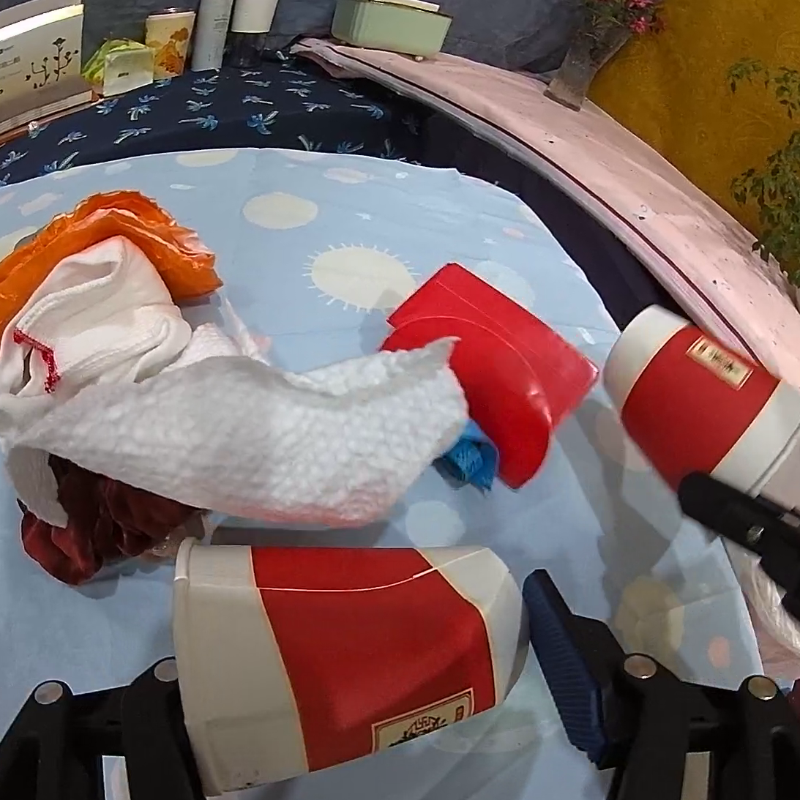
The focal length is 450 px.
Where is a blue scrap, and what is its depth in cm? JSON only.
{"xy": [470, 463], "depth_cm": 18.4}
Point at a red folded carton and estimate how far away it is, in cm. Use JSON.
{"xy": [496, 374], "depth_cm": 18.3}
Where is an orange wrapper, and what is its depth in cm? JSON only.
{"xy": [107, 217], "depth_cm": 12.2}
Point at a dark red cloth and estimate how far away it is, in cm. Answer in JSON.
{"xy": [102, 526], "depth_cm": 11.6}
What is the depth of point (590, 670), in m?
0.077
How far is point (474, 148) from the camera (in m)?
0.593
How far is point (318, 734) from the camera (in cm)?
7.6
